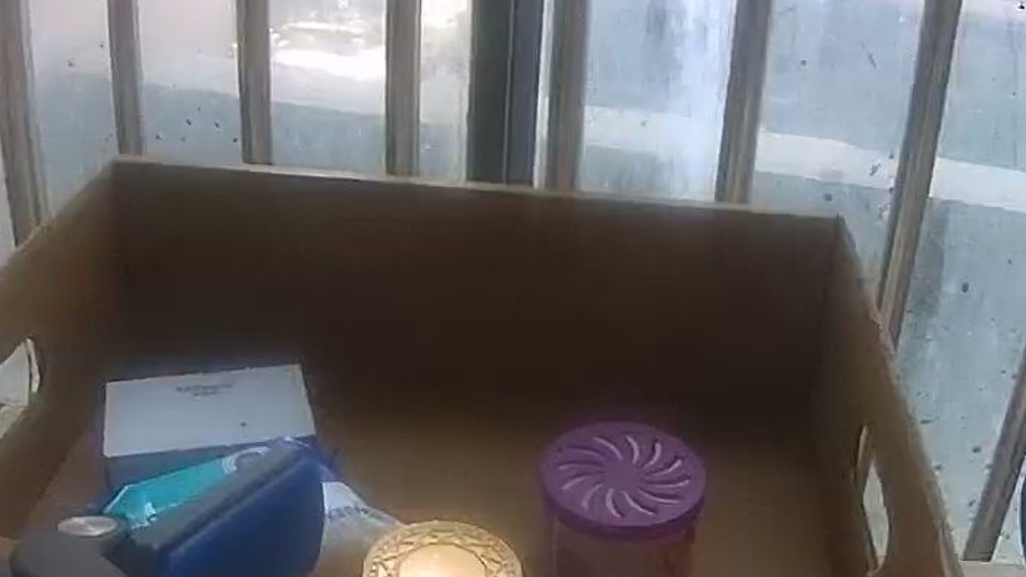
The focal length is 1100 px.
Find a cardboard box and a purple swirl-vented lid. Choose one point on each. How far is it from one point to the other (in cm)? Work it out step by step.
Cardboard box: pixel (457, 325), depth ~ 59.1 cm
Purple swirl-vented lid: pixel (612, 477), depth ~ 47.5 cm
Difference in the image plane ~ 10.4 cm
Depth difference = 59.1 - 47.5 = 11.6 cm
Total distance = sqrt(difference in the image plane**2 + depth difference**2) = sqrt(10.4**2 + 11.6**2) = 15.6 cm
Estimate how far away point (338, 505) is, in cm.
42.2
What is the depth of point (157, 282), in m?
0.577
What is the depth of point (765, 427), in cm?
60.5
